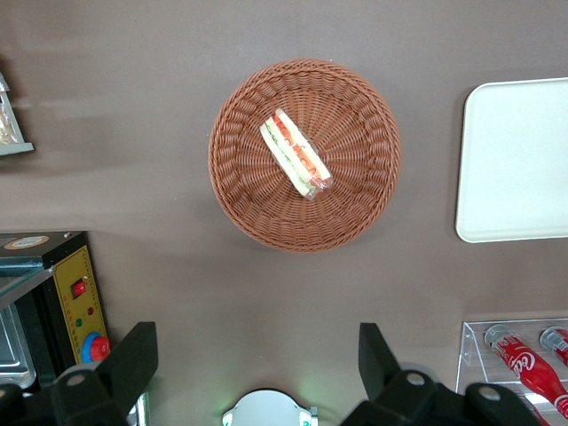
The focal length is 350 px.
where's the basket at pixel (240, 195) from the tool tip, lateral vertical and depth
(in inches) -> left 2.4 / up 0.8 / forward 16.4
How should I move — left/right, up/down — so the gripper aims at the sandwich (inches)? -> right 1.1 / up 3.4
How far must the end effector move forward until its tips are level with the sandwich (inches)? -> 13.3
